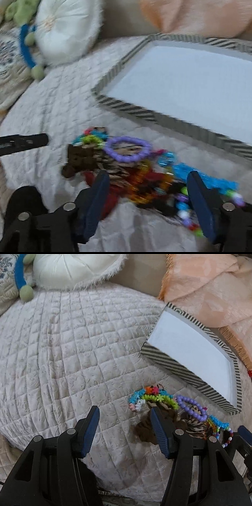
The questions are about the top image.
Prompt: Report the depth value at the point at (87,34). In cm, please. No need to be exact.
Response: ~45cm

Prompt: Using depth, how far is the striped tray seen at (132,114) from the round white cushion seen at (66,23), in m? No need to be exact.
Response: ~0.42m

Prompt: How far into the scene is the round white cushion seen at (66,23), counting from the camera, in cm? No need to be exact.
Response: ~44cm

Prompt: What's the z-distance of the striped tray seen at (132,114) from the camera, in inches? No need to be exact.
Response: ~11in

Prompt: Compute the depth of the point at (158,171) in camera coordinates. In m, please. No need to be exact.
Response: ~0.20m

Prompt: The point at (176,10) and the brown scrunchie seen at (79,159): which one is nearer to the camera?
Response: The brown scrunchie seen at (79,159)

